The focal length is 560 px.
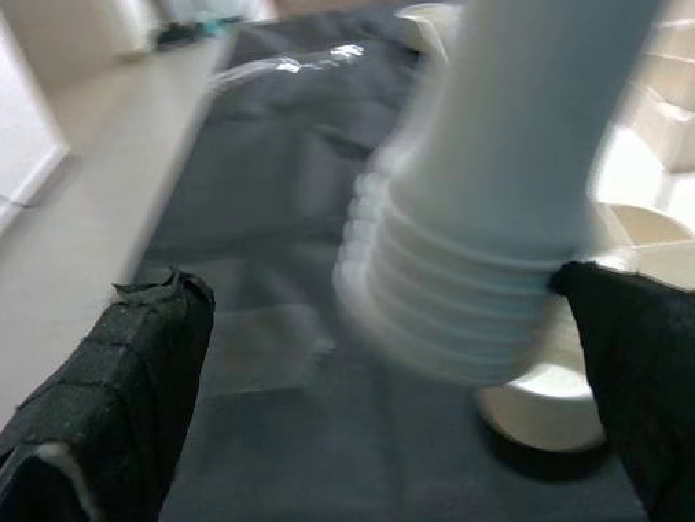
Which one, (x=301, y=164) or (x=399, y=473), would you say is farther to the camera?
(x=301, y=164)

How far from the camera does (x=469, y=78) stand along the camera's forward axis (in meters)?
0.096

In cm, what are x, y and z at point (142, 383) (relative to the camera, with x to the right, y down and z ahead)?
(-2.5, 1.5, 7.0)

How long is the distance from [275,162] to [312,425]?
23.0cm

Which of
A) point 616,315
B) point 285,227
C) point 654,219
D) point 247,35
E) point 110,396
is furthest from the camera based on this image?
point 247,35

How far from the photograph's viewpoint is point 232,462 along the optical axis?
212mm

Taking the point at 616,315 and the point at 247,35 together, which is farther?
the point at 247,35

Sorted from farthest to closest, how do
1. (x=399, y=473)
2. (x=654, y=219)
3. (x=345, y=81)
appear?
(x=345, y=81), (x=654, y=219), (x=399, y=473)

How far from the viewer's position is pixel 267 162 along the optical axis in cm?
40.4

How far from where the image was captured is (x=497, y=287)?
0.341 ft

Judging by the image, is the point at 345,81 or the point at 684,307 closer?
the point at 684,307

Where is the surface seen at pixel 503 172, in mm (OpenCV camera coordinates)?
(28, -16, 98)

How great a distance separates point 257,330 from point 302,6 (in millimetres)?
952

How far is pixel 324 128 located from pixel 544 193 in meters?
0.353

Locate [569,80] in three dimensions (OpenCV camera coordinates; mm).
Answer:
(36, -29, 89)

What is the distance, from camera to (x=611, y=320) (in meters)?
0.086

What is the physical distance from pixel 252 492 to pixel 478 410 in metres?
0.088

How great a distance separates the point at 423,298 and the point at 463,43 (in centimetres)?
4.8

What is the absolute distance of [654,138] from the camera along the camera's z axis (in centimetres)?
33.7

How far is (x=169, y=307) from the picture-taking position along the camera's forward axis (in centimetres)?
8.3

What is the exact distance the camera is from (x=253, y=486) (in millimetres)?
203

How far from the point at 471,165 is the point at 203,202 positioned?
301 mm

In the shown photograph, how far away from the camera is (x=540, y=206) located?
0.099 m
